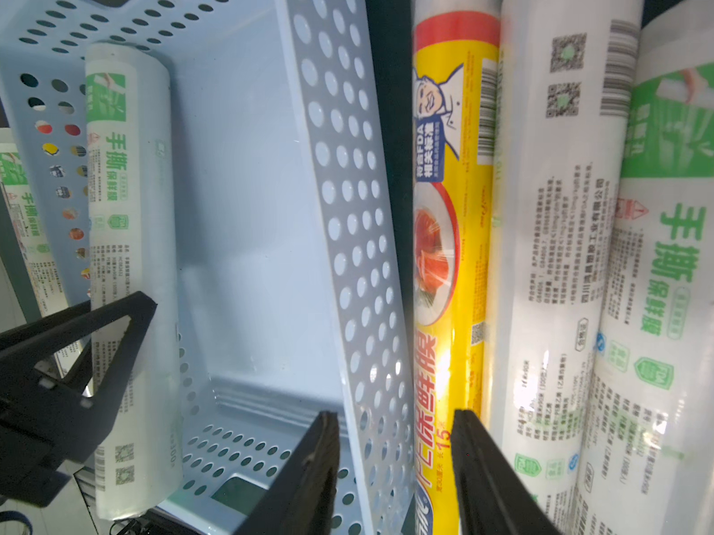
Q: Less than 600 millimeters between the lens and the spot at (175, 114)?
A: yep
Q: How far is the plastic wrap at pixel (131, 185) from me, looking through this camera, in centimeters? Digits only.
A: 22
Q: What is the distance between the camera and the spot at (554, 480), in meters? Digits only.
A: 0.14
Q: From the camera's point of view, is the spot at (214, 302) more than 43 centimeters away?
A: nope
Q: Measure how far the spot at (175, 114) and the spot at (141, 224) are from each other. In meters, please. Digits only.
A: 0.10
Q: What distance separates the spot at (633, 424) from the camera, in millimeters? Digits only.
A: 112
